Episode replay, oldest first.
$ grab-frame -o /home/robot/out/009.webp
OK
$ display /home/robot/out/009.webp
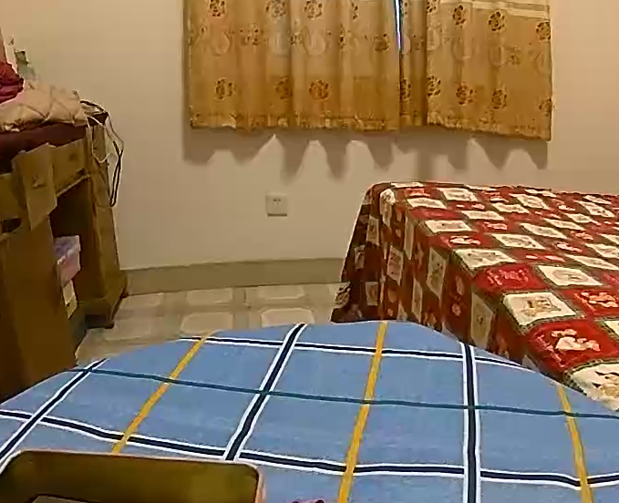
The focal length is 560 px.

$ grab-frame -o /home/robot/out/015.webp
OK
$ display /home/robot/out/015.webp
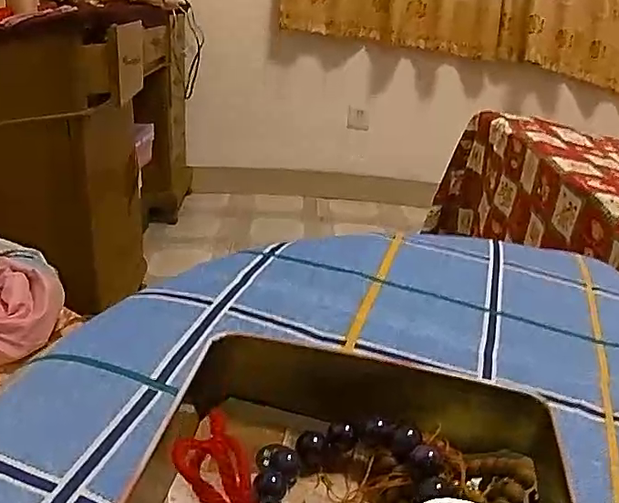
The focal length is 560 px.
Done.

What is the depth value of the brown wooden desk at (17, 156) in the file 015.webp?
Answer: 1.04 metres
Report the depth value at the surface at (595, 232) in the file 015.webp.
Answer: 0.77 metres
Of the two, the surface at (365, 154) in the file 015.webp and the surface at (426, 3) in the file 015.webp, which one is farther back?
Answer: the surface at (365, 154) in the file 015.webp
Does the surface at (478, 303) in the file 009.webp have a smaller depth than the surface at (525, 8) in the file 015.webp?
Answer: yep
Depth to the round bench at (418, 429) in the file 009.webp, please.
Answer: 0.38 metres
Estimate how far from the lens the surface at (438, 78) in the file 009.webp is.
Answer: 2.15 metres
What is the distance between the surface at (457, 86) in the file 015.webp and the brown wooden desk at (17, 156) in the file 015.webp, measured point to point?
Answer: 1.71 metres
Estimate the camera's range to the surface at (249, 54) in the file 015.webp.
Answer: 2.11 metres
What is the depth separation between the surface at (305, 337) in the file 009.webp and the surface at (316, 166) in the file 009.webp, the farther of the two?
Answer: 1.82 metres
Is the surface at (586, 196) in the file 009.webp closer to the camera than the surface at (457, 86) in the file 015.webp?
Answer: yep
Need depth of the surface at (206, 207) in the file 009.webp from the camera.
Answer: 2.32 metres
